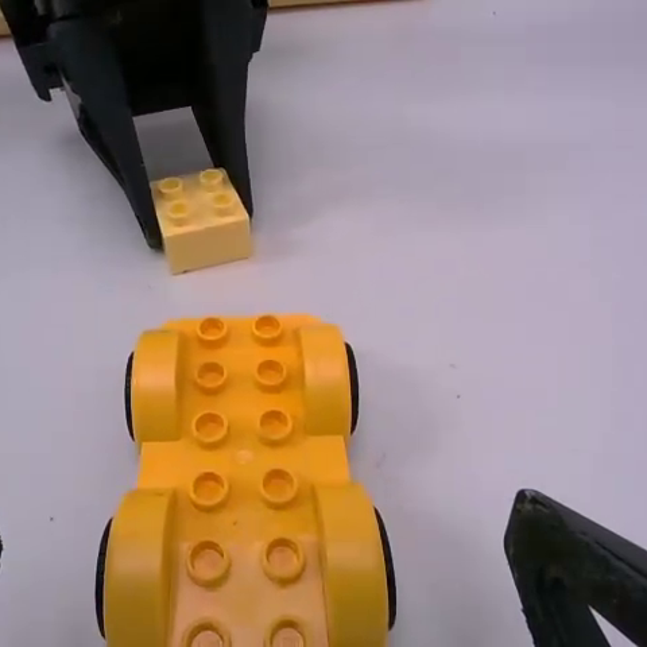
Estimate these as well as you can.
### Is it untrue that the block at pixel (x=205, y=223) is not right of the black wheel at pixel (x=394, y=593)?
no

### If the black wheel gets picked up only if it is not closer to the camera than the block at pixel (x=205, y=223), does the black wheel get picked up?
no

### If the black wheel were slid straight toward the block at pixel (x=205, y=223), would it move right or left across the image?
left

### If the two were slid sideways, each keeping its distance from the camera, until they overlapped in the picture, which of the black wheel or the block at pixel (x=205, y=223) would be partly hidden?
the block

